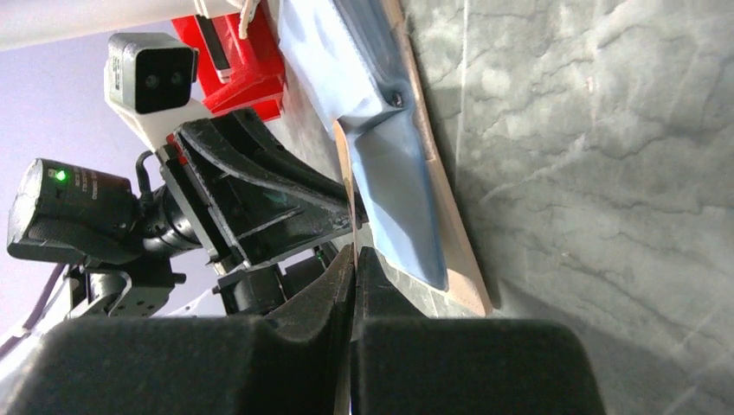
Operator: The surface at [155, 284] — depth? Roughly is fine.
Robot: 31 cm
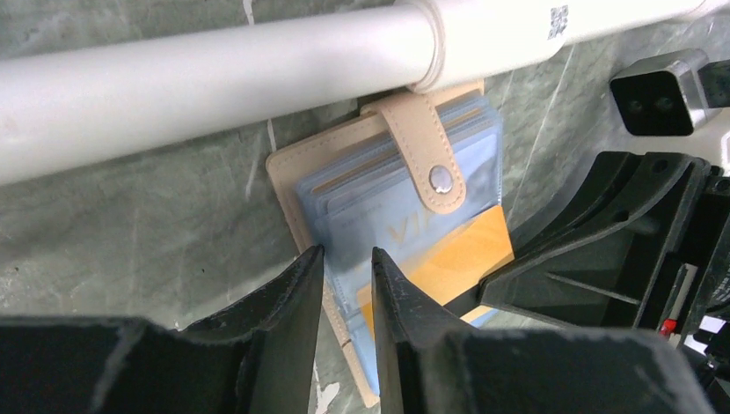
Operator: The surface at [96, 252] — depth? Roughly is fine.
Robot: 12 cm
